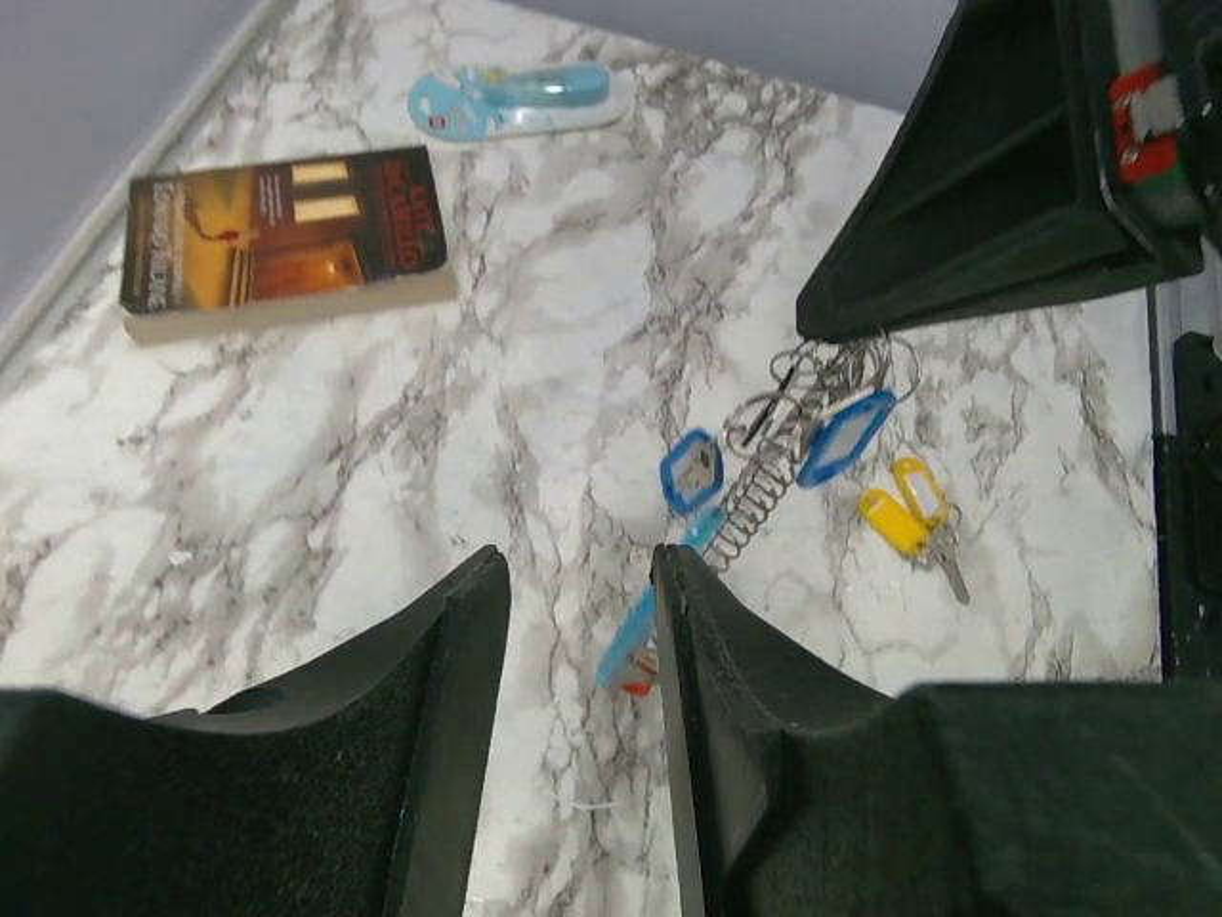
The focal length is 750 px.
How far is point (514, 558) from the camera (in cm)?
42.7
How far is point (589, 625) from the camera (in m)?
0.415
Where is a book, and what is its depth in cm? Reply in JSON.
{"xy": [294, 239], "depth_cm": 48.2}
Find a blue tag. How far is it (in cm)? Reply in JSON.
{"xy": [837, 444], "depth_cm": 20.6}
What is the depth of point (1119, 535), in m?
0.470
